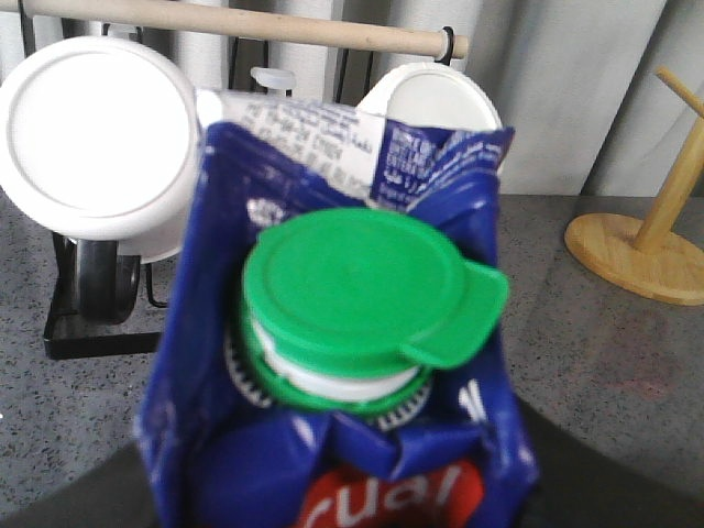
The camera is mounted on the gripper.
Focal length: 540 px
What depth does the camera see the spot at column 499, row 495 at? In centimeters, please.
It's about 6.8 cm away.
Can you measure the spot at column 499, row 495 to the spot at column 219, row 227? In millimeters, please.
Somewhere around 51 mm.
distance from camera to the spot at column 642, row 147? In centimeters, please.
56.3 cm from the camera.
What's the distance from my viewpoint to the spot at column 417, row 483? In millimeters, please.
I'd estimate 72 mm.
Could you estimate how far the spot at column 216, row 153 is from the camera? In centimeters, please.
About 7.8 cm from the camera.
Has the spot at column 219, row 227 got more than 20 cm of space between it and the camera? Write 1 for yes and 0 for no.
0
